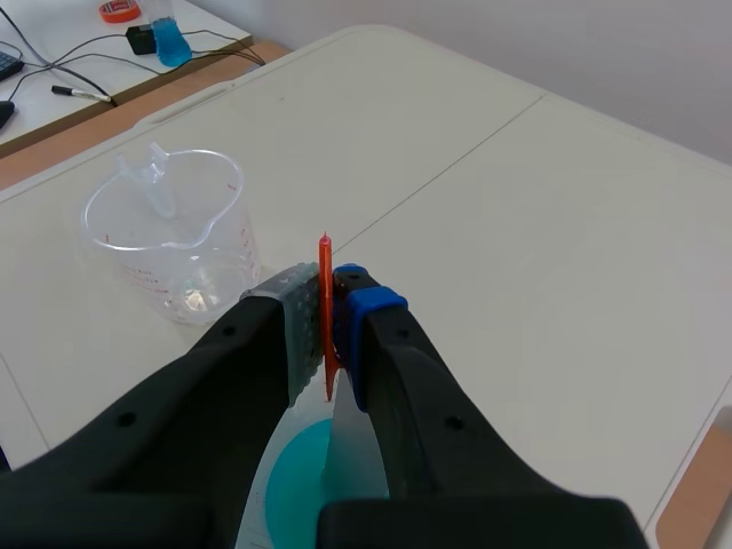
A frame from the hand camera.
Input: So how far away from us is pixel [408, 193] in this picture? (in cm) Number only.
Output: 38.6
Input: At what distance from the camera does the blue solution seen at [301, 485] appear? (in cm) Number only.
Output: 22.9
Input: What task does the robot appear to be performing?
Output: Grasping an object, possibly to pour from it
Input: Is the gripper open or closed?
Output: Closed on an object
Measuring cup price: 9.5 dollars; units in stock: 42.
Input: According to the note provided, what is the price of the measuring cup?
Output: 9.5 dollars
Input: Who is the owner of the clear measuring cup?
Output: The photo cannot tell
Input: Looking at this photo, would you say pixel [609, 410] is nearer to the camera than pixel [447, 135]? Yes or no?
Output: yes
Input: Please identify which of pixel [502, 114] and pixel [192, 248] is nearest the camera.
Output: pixel [192, 248]
